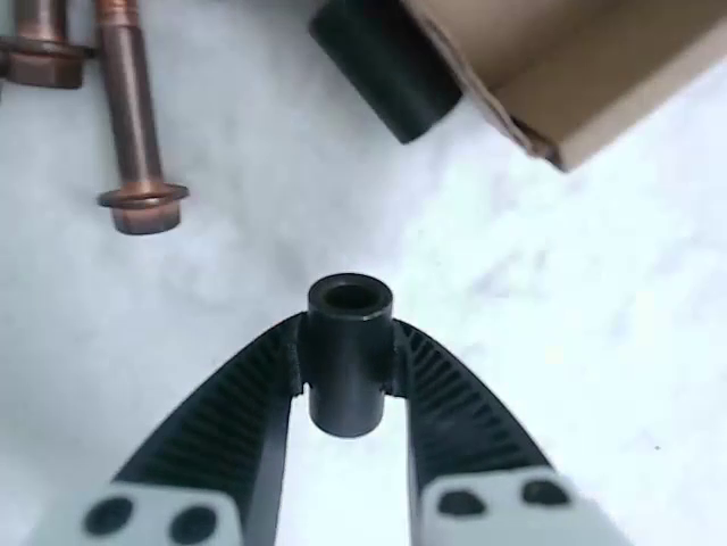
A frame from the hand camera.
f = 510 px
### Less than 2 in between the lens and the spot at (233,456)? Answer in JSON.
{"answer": false}

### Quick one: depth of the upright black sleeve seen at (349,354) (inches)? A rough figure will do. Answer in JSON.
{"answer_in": 5}

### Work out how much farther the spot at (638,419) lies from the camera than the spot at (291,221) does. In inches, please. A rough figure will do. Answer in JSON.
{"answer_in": 1}

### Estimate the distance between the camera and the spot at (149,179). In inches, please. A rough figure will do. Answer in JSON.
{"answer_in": 5}

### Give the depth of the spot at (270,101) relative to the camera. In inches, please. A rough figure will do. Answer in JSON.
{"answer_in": 5}

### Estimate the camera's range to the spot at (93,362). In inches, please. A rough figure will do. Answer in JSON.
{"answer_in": 6}

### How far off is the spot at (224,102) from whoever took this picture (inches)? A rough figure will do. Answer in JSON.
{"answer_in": 5}

